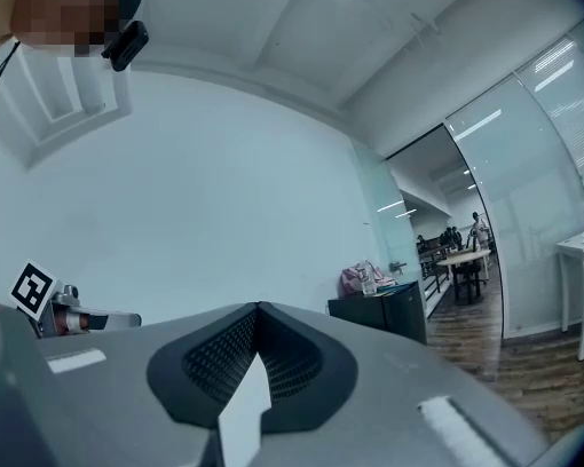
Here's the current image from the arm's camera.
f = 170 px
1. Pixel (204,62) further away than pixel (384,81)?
no
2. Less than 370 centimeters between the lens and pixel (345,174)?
yes
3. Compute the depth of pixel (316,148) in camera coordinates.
about 141.2 centimeters
